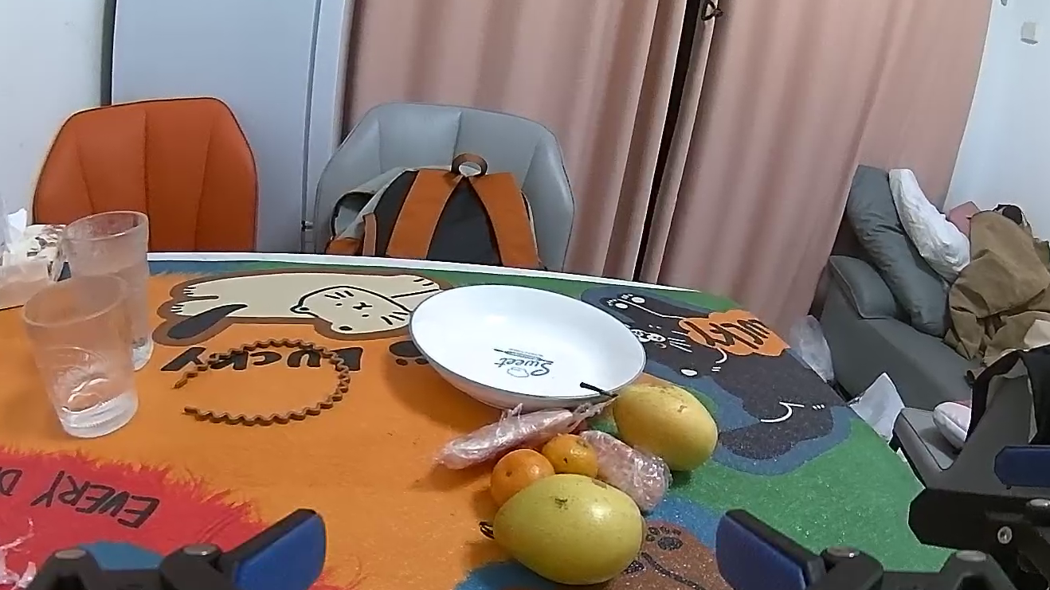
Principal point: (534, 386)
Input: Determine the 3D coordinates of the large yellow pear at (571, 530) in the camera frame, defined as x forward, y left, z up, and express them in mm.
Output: (304, -26, -83)
